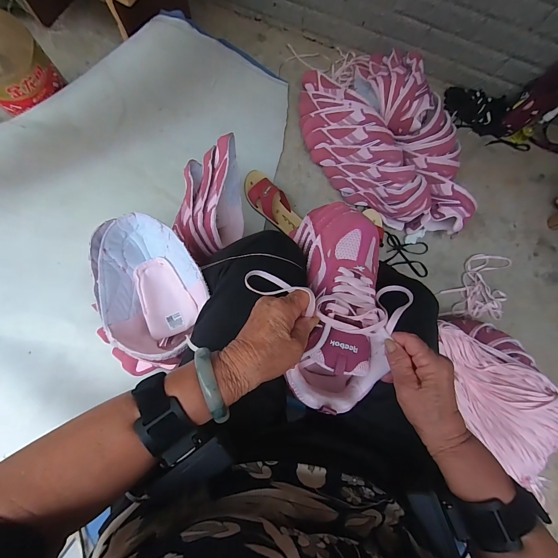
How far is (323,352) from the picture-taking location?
330 mm

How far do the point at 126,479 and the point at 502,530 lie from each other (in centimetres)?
30.5

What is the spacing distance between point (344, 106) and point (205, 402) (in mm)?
795

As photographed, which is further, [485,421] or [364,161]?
[364,161]

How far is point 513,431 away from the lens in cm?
59.6

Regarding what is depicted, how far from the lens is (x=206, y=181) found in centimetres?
59.9

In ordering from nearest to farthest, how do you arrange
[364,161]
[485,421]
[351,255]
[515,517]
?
[515,517], [351,255], [485,421], [364,161]

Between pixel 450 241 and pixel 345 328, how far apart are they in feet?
2.327

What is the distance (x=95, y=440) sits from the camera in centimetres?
20.9

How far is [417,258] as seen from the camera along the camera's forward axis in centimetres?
86.2

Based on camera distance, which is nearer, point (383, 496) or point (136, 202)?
point (383, 496)

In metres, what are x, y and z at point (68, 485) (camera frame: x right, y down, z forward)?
(-0.143, 0.141, 0.195)

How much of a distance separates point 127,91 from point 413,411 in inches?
33.49

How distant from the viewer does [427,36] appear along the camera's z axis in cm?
81.3

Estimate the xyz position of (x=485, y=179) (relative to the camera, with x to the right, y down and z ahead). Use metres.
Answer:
(0.636, -0.306, 0.883)

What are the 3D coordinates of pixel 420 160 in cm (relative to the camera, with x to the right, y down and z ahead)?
(38.1, -31.8, 77.4)

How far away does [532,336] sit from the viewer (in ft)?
2.788

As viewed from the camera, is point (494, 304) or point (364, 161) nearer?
point (364, 161)

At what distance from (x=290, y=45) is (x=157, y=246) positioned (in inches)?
32.38

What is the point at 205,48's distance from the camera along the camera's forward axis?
719mm

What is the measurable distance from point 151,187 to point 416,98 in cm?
71.9

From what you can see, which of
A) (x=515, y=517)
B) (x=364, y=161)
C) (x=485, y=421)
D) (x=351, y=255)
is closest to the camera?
(x=515, y=517)

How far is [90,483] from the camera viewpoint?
0.658 ft
